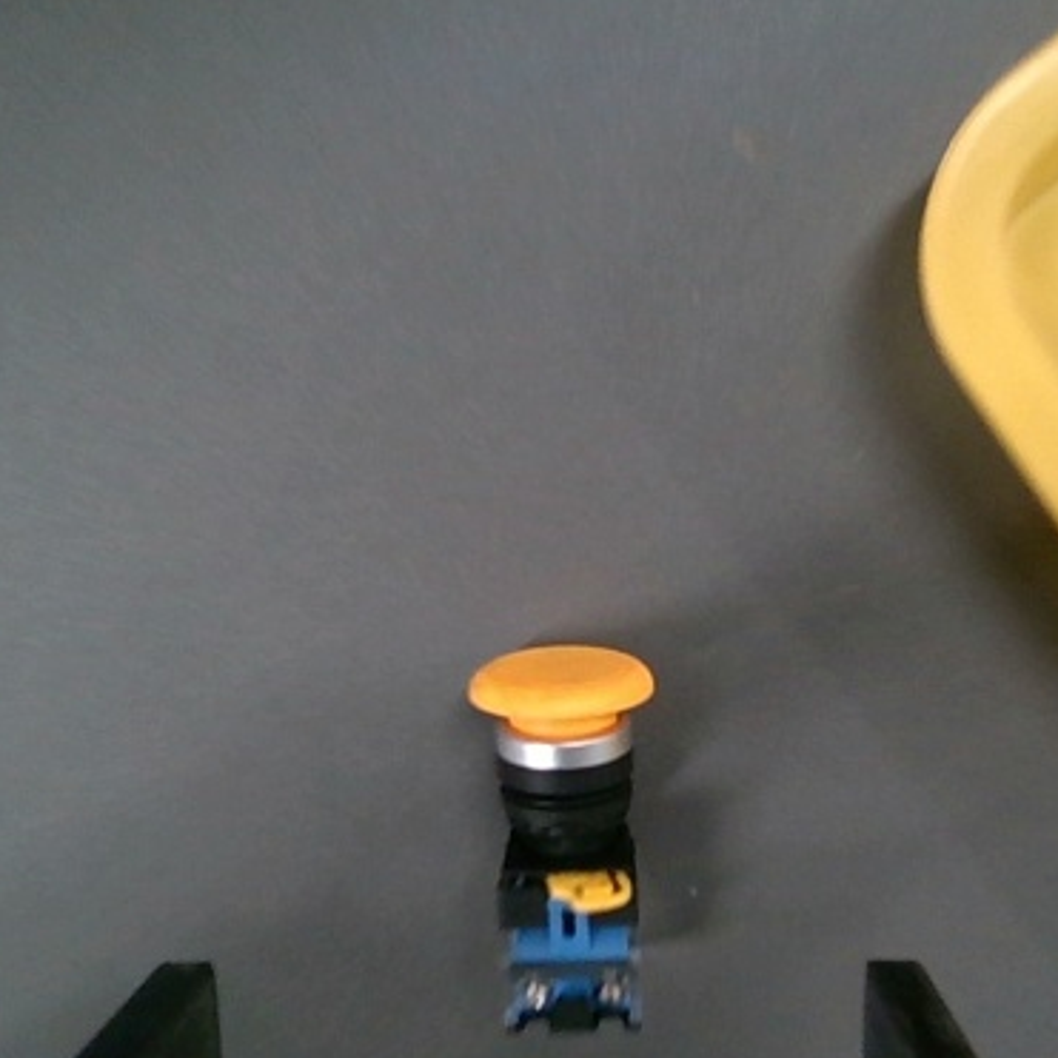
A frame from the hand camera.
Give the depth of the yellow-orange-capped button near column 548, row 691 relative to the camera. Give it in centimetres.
22.5 centimetres
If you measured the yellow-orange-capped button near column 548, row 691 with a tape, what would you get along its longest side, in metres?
0.038 metres
